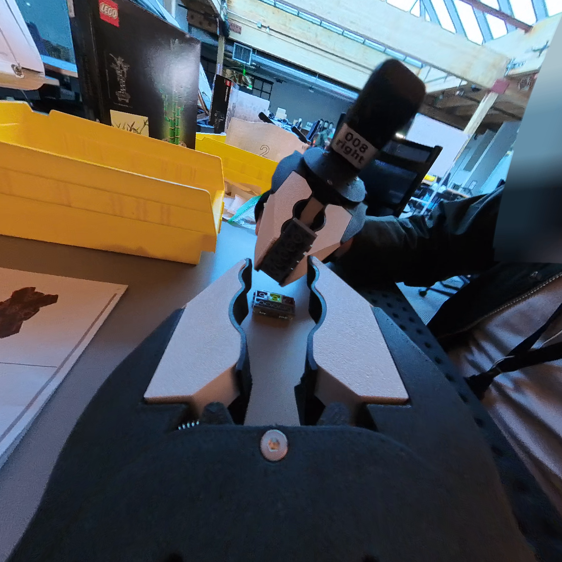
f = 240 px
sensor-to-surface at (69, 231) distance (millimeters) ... 259
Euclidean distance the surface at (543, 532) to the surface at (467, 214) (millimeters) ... 372
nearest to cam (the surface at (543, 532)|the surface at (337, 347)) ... surface at (337, 347)
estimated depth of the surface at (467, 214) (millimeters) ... 375
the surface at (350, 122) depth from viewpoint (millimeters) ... 206
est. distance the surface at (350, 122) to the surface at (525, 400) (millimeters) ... 350
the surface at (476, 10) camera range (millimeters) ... 4612
